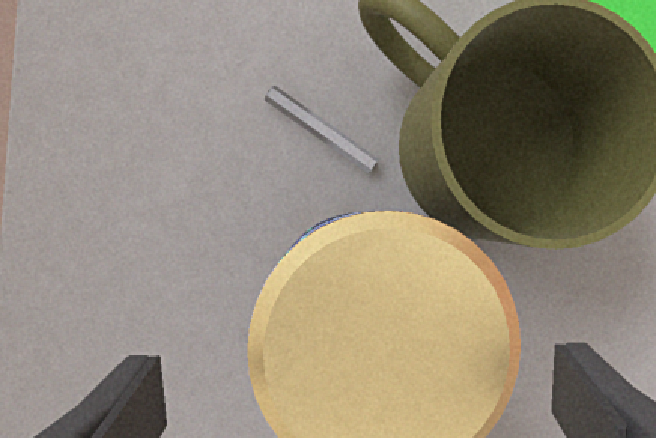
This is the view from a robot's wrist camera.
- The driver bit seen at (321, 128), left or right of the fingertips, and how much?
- 1.5 centimeters to the left
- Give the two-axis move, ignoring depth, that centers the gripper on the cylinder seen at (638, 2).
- 11.0 centimeters to the right and 9.8 centimeters up
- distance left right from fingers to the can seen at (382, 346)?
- 0.5 centimeters to the right
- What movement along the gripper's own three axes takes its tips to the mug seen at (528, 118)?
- 7.4 centimeters to the right, 5.3 centimeters up and 13.6 centimeters forward
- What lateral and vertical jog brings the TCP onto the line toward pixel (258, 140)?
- 4.1 centimeters to the left and 4.4 centimeters up
